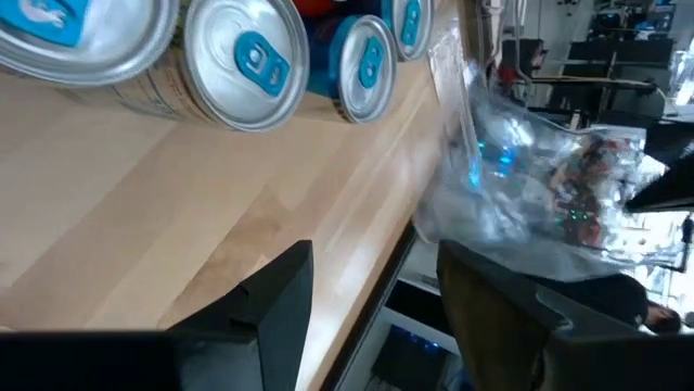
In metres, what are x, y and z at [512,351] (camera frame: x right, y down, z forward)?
(0.035, 0.031, 0.072)

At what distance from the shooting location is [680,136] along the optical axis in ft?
7.494

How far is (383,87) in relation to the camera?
0.196m

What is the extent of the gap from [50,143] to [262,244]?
0.183 meters

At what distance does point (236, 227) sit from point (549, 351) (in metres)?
0.275

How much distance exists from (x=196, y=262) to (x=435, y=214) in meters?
0.459

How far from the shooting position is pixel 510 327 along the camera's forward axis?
7.2cm

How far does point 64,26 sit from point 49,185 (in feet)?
0.499

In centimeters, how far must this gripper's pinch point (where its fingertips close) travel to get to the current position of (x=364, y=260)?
39.6

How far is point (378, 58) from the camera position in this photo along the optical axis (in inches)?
7.30

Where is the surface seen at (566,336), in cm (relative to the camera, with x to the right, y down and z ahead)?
(3.7, 2.3, 5.7)

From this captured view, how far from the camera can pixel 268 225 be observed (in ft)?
1.098

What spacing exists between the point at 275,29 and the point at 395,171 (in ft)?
1.316

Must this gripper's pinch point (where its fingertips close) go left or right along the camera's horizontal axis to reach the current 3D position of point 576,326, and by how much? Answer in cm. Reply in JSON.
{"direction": "right", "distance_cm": 2.9}

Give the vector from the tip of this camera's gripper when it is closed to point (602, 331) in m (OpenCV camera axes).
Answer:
(0.032, 0.004, -0.052)

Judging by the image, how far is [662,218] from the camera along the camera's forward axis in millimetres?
391

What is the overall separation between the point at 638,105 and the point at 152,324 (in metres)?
3.885

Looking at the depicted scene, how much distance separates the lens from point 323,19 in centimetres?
17.3

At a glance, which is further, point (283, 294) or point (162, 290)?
point (162, 290)

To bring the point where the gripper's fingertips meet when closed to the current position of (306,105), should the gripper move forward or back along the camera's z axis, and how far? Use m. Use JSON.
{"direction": "forward", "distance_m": 0.079}

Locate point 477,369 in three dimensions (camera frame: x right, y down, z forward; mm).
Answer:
(33, 43, 87)

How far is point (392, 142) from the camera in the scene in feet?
1.608

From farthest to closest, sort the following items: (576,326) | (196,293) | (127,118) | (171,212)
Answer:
(196,293) > (171,212) > (127,118) > (576,326)

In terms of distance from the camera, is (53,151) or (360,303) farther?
(360,303)

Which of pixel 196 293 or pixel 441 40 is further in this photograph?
pixel 441 40

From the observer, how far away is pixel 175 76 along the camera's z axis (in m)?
0.109

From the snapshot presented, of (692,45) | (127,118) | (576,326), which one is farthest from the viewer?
(692,45)
